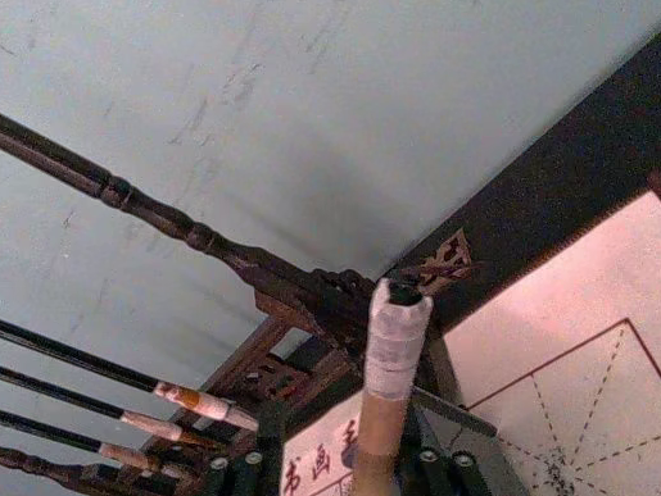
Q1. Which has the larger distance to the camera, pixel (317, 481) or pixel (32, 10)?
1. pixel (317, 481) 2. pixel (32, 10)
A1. 1

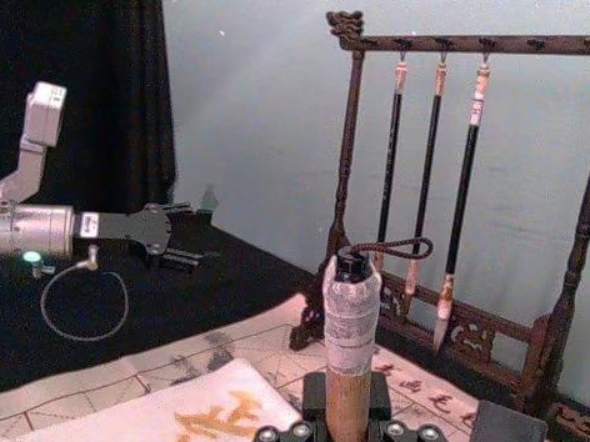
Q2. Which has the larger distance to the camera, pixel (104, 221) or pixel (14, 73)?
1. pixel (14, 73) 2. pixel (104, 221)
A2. 1

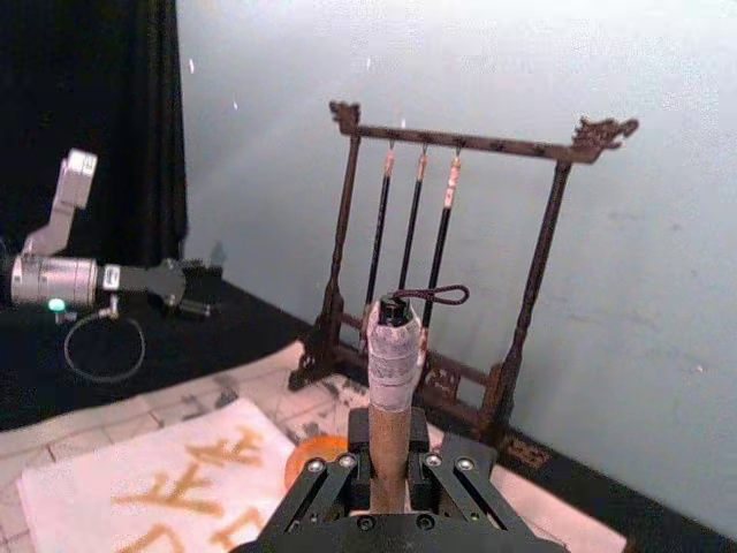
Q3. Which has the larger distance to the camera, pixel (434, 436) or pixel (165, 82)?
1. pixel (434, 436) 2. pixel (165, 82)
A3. 2

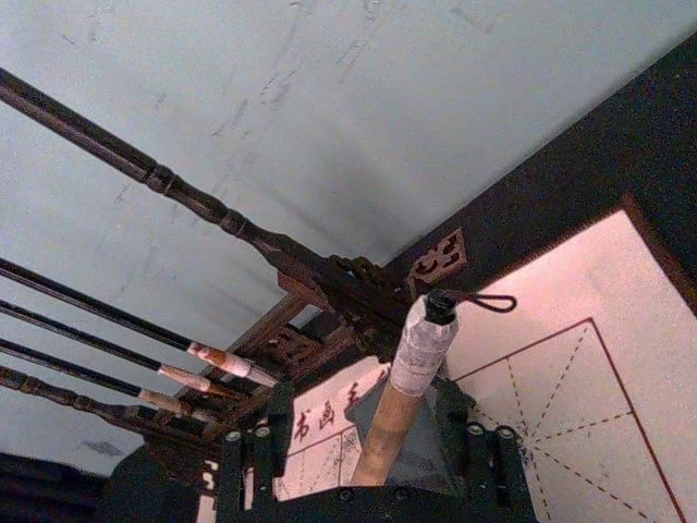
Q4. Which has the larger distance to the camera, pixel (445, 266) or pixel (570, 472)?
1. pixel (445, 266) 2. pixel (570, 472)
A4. 1

